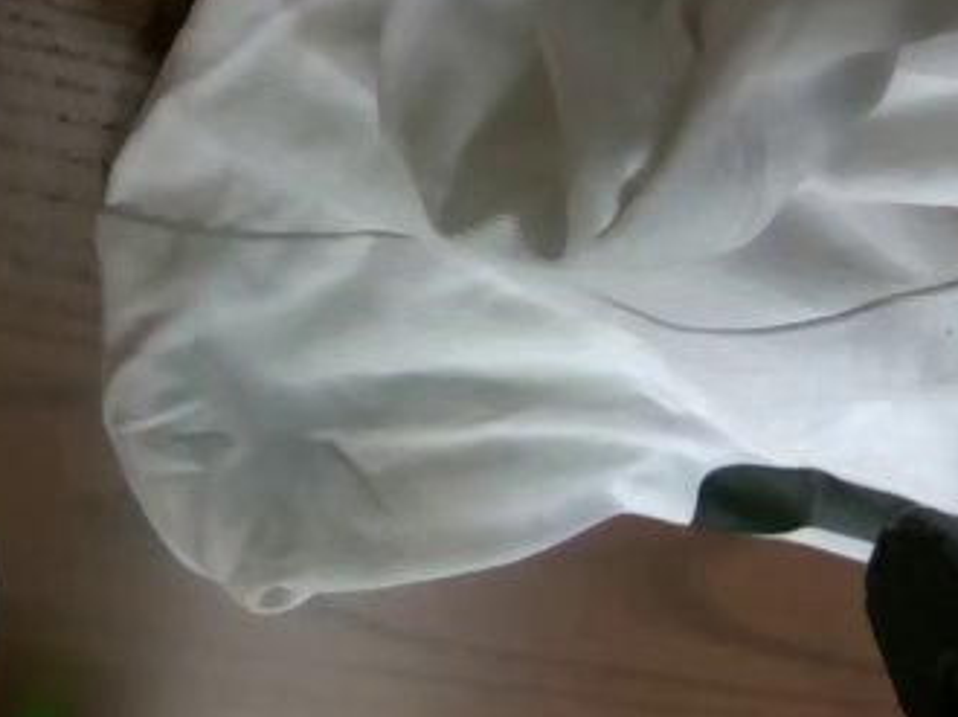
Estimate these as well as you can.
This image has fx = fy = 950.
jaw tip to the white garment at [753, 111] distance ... 5.4 centimeters.
